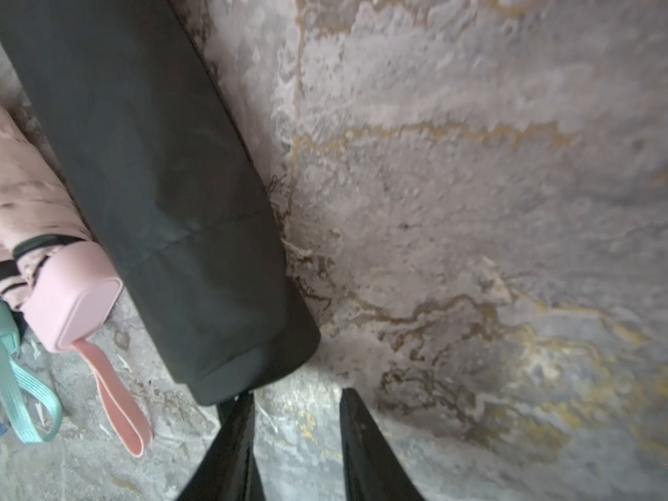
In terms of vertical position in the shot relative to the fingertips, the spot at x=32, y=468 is further down.
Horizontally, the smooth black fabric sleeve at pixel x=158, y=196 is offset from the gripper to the left.
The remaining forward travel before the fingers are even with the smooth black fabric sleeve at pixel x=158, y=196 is 2.1 centimetres.
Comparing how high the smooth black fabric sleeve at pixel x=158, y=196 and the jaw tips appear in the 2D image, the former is higher.
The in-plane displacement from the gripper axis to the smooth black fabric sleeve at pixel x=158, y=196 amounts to 4.5 centimetres to the left and 6.2 centimetres up.
